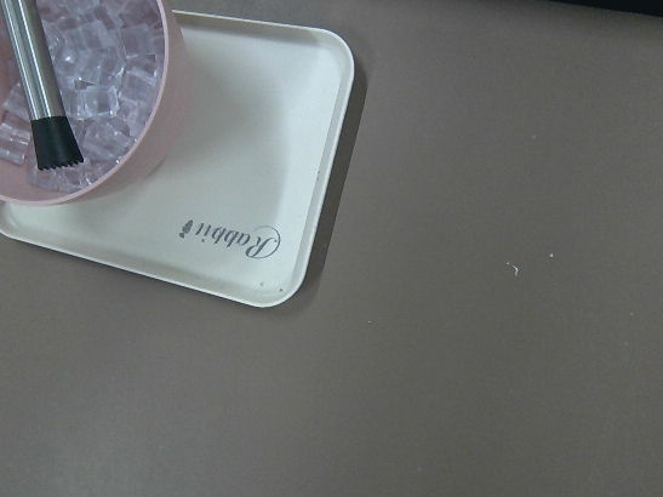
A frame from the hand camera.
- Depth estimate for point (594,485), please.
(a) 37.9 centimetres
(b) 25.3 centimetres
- (a)
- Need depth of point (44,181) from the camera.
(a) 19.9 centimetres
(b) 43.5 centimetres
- (b)
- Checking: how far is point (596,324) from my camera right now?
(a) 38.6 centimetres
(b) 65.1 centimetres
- (a)
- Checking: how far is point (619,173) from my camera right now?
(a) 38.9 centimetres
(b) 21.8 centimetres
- (a)
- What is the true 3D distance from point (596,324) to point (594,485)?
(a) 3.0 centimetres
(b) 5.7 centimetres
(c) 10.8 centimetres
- (c)
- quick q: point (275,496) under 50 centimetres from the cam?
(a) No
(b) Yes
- (b)
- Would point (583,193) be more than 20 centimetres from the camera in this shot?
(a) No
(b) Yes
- (b)
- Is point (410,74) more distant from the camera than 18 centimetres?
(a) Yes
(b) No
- (a)
